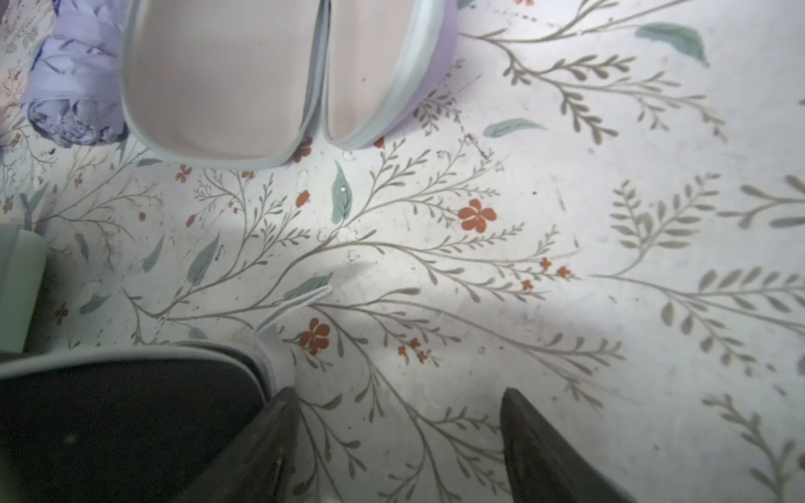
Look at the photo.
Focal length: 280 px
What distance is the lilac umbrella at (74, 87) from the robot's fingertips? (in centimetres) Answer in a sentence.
Measured at the fingertips, my distance to the lilac umbrella at (74, 87) is 28.7 centimetres.
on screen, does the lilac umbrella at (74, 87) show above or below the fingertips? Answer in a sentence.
The lilac umbrella at (74, 87) appears above the fingertips in the image.
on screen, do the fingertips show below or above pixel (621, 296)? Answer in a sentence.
The fingertips appear below pixel (621, 296) in the picture.
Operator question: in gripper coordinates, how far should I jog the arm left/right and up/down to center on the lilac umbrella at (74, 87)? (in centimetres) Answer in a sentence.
In the tool frame, pointing the fingers straight at the lilac umbrella at (74, 87) calls for a shift of 22.4 centimetres left and 9.3 centimetres up.
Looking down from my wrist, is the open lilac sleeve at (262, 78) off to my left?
yes
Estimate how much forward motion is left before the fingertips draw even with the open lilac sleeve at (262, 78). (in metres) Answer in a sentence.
The fingertips would come level with the open lilac sleeve at (262, 78) after a forward move of 0.124 metres.
